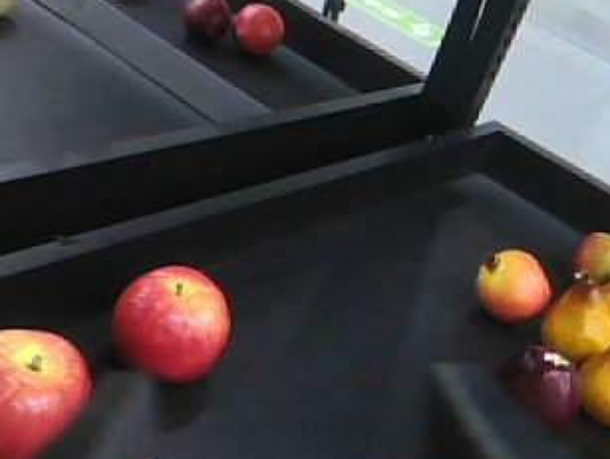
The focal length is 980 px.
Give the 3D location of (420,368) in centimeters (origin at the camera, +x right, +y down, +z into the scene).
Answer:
(11.0, 13.4, 95.3)

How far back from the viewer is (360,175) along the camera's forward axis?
1.136 meters

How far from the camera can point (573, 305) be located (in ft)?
3.414

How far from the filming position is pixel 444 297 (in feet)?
3.550

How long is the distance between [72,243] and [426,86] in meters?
0.730

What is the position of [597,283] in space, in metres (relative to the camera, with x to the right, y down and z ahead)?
(0.339, 0.063, 1.156)

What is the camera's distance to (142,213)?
103.4cm

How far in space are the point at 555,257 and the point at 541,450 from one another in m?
1.193

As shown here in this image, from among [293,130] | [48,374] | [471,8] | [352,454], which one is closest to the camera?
[48,374]

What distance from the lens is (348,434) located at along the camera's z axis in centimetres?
84.4

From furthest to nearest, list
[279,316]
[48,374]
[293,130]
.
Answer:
[293,130], [279,316], [48,374]

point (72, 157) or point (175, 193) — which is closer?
point (72, 157)

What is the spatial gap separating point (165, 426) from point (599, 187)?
76.4cm

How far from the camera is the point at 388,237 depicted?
1.165 metres

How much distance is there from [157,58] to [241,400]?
63.8cm

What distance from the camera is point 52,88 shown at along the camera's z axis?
1.241m

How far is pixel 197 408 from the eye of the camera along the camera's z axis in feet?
2.684

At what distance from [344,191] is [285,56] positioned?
0.530m

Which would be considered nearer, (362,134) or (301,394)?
(301,394)

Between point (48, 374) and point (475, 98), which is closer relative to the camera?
point (48, 374)

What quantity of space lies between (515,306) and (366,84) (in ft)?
1.972

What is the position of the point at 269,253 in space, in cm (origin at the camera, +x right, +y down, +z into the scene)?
(-3.9, 2.6, 105.1)

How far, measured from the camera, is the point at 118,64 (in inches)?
53.68
